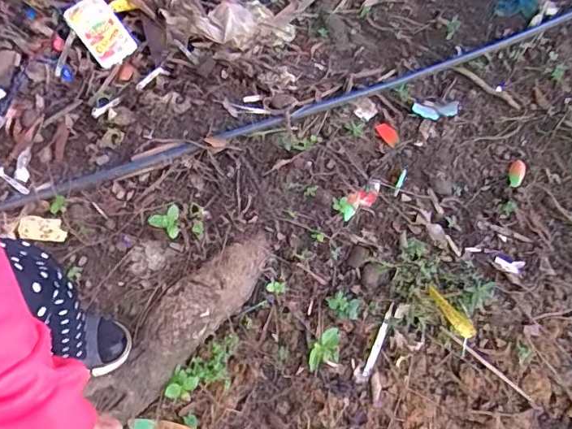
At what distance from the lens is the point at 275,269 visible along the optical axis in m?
0.909

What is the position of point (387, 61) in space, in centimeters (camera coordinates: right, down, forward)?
(24.3, -36.8, 119.5)

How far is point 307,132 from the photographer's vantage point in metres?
1.060

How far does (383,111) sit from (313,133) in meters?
0.182

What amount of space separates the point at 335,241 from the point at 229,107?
39.1 centimetres

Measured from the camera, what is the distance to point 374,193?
1019mm

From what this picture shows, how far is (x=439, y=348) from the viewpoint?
0.897m

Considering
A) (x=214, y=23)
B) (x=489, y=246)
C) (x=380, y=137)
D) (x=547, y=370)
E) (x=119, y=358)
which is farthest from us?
(x=214, y=23)

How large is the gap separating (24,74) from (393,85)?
2.774 ft

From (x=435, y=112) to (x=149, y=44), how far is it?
2.297 feet

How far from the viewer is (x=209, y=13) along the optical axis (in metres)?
1.222

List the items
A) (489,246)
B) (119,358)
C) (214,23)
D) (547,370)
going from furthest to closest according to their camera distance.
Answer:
(214,23) > (489,246) > (547,370) > (119,358)

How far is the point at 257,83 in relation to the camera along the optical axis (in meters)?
1.133

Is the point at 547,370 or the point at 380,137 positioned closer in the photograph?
the point at 547,370

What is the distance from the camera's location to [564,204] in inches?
40.49

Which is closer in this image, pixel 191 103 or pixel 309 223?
pixel 309 223

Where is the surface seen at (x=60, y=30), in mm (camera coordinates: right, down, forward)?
(-533, -435, 1170)

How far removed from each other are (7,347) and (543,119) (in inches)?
45.61

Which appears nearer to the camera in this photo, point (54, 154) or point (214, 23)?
point (54, 154)

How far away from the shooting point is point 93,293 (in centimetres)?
89.6

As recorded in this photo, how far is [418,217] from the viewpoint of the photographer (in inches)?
39.29

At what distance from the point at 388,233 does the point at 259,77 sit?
1.549 feet

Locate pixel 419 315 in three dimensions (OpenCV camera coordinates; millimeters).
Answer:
(237, 179, 883)
